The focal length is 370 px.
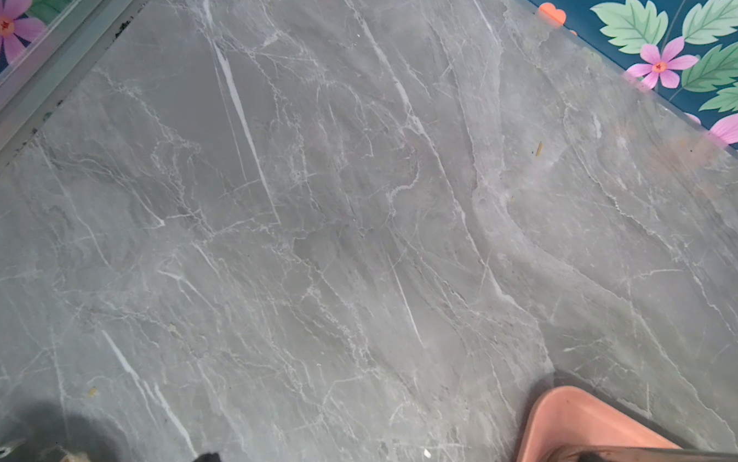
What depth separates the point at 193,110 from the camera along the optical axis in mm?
276

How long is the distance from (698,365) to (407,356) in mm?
275

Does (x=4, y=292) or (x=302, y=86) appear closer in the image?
(x=4, y=292)

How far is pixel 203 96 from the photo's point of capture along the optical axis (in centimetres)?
28.1

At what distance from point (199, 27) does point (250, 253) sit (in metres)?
0.167

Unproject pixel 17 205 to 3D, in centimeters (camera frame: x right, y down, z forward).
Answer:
(-20.0, -1.2, 23.6)

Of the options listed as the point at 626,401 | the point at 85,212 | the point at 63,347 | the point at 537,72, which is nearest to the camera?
the point at 63,347

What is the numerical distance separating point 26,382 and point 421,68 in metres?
0.329

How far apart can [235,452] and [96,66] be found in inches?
9.93

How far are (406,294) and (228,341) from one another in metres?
0.118

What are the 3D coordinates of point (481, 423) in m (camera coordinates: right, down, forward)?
(0.079, 0.127, 0.242)

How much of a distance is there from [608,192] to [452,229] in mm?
174

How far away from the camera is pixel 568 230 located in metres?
0.310

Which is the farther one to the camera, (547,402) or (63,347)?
(547,402)

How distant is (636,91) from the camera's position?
0.393 metres

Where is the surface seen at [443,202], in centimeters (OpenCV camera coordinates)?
(6.0, -2.1, 29.3)

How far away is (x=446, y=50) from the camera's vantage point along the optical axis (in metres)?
0.344

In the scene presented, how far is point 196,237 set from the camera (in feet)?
0.814

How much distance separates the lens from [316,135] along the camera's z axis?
289mm

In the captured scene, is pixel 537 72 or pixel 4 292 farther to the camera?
pixel 537 72

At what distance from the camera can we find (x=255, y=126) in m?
0.281

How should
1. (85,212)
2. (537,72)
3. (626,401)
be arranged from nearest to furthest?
(85,212)
(626,401)
(537,72)

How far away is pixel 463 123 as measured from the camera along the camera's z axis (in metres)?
0.322
